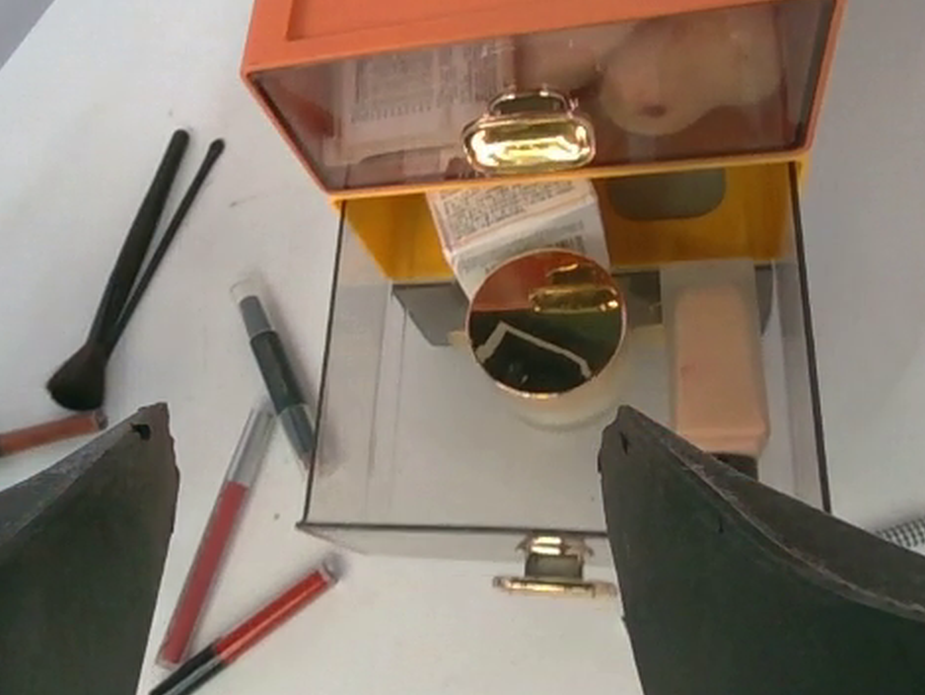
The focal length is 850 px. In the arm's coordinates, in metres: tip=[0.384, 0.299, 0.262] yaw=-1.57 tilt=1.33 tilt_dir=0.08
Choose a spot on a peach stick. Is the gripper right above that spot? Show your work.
Peach stick: pixel (720, 368)
Spot straight below the gripper: (521, 543)
Error right in the picture ≈ 0.068 m
Error up in the picture ≈ 0.058 m
Picture right, in the arm's axes = (cos(yaw), sin(yaw)) = (cos(-1.57), sin(-1.57)) = (0.001, -1.000)
Picture up, in the arm's axes = (-sin(yaw), cos(yaw)) = (1.000, 0.001)
Move = error right · picture right + error up · picture up = 0.068 · (0.001, -1.000) + 0.058 · (1.000, 0.001) = (0.058, -0.068) m
Goal = tip + move = (0.384, 0.299) + (0.058, -0.068) = (0.442, 0.231) m
Distance to move = √(0.058² + (-0.068)²) = 0.089 m
Lined up (within 0.02 m)? 0.089 ≥ 0.02, so no
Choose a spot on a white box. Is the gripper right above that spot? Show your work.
White box: pixel (515, 214)
Spot straight below the gripper: (521, 543)
Error right in the picture ≈ 0.006 m
Error up in the picture ≈ 0.113 m
Picture right, in the arm's axes = (cos(yaw), sin(yaw)) = (cos(-1.57), sin(-1.57)) = (0.001, -1.000)
Picture up, in the arm's axes = (-sin(yaw), cos(yaw)) = (1.000, 0.001)
Move = error right · picture right + error up · picture up = 0.006 · (0.001, -1.000) + 0.113 · (1.000, 0.001) = (0.113, -0.006) m
Goal = tip + move = (0.384, 0.299) + (0.113, -0.006) = (0.497, 0.293) m
Distance to move = √(0.113² + (-0.006)²) = 0.113 m
Lined up (within 0.02 m)? 0.113 ≥ 0.02, so no
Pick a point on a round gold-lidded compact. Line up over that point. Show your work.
Round gold-lidded compact: pixel (547, 326)
Spot straight below the gripper: (521, 543)
Error right in the picture ≈ 0.012 m
Error up in the picture ≈ 0.077 m
Picture right, in the arm's axes = (cos(yaw), sin(yaw)) = (cos(-1.57), sin(-1.57)) = (0.001, -1.000)
Picture up, in the arm's axes = (-sin(yaw), cos(yaw)) = (1.000, 0.001)
Move = error right · picture right + error up · picture up = 0.012 · (0.001, -1.000) + 0.077 · (1.000, 0.001) = (0.077, -0.012) m
Goal = tip + move = (0.384, 0.299) + (0.077, -0.012) = (0.461, 0.287) m
Distance to move = √(0.077² + (-0.012)²) = 0.078 m
Lined up before moving (within 0.02 m)? 0.078 ≥ 0.02, so no
